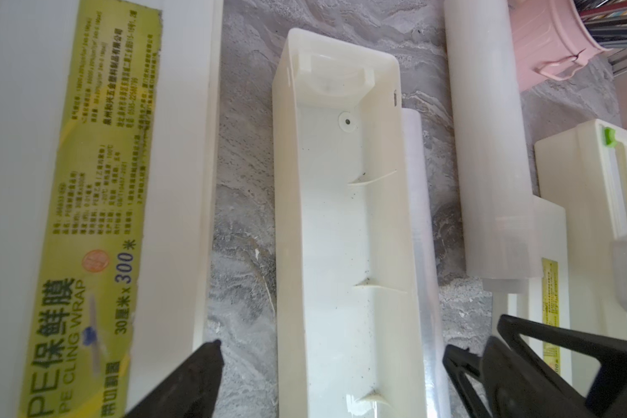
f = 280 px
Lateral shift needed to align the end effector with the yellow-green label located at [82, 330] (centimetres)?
left 9.7
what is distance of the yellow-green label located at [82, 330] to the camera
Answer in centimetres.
10.2
